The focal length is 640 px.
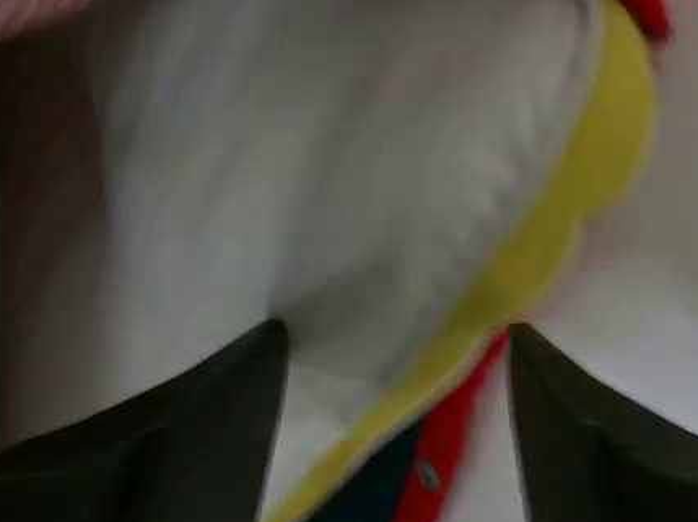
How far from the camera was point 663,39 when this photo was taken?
157 millimetres

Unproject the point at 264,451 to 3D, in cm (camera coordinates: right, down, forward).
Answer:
(-1.7, 3.8, 13.1)

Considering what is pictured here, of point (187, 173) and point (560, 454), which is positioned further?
point (187, 173)

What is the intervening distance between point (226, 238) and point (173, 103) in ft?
0.117

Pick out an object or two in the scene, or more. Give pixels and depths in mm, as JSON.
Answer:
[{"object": "pillow", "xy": [324, 147], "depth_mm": 139}]

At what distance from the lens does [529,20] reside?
0.410 feet

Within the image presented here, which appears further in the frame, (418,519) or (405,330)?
(418,519)

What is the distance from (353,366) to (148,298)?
0.183 ft

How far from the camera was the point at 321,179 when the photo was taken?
0.139 meters

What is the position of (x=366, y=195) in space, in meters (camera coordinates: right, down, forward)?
(0.004, -0.013, 0.135)

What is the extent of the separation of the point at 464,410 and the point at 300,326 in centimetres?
9.3

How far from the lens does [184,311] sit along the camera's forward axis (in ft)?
0.523

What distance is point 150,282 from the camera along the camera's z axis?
16.4cm

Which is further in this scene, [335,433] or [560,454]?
[335,433]

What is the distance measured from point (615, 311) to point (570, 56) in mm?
81

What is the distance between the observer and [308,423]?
152mm

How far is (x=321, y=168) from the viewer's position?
0.139m

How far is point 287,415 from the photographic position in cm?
15.5
